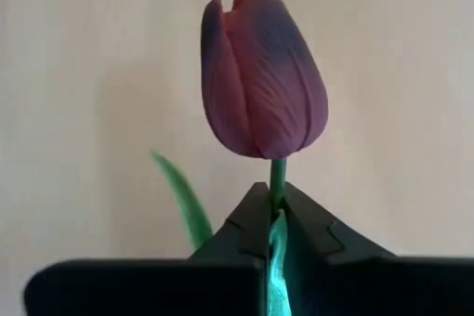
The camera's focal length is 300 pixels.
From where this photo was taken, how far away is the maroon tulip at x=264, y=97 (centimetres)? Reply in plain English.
From where the picture was taken, the maroon tulip at x=264, y=97 is about 8.1 cm away.
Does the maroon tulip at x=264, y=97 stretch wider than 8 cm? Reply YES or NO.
NO
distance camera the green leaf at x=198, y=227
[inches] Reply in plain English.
The green leaf at x=198, y=227 lies at roughly 6.2 in from the camera.
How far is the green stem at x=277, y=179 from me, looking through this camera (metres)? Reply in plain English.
Relative to the camera, the green stem at x=277, y=179 sits at a depth of 0.098 m.
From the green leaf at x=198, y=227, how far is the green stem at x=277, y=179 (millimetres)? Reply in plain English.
The real-world distance between the green leaf at x=198, y=227 and the green stem at x=277, y=179 is approximately 76 mm.
